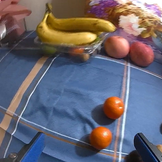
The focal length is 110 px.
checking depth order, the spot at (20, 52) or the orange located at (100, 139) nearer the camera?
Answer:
the orange located at (100, 139)
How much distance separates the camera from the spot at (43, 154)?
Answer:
about 135 millimetres
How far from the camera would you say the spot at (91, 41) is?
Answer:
about 246 millimetres
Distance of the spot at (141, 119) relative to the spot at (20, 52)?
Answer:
about 406 millimetres
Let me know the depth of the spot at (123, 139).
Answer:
about 151 millimetres
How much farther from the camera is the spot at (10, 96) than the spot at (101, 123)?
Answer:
about 38 millimetres
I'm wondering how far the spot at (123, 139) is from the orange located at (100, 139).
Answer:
about 53 millimetres
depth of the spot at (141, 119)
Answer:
about 173 millimetres
